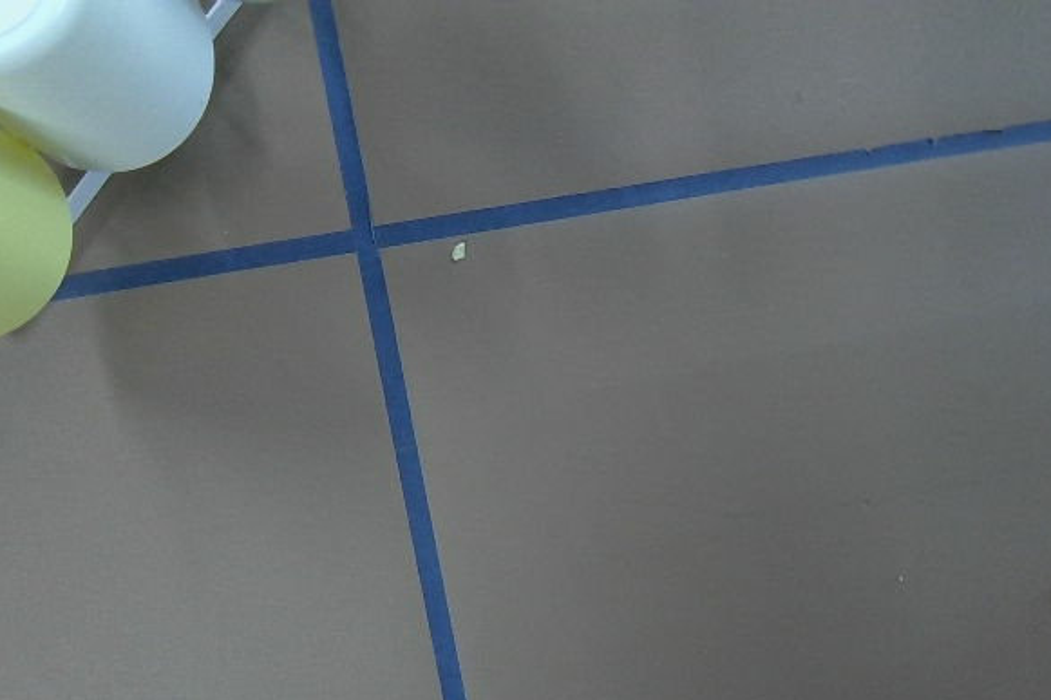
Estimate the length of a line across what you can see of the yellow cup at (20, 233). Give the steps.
Physical size ≈ 5.7 cm
Edges: (20, 141), (20, 324)
Size in pixels = 324 - 141 = 183 px
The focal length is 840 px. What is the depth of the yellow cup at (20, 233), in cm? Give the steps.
Distance = focal length · physical size / size in pixels = 840 · 5.7 / 183 = 26.2 cm
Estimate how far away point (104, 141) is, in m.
0.26
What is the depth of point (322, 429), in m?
0.37
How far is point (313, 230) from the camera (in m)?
0.37
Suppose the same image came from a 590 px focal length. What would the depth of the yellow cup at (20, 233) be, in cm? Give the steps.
Distance = focal length · physical size / size in pixels = 590 · 5.7 / 183 = 18.4 cm
